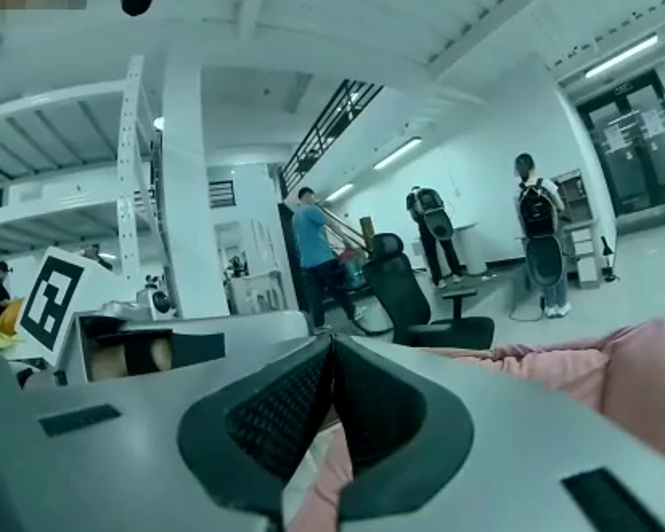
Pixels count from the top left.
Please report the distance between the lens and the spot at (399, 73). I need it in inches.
73.0in.

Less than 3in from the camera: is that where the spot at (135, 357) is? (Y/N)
N.

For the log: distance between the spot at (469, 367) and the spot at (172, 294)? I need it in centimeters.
132.6cm.

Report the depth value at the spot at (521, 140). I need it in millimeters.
2349mm.

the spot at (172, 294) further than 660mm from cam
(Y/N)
Y.

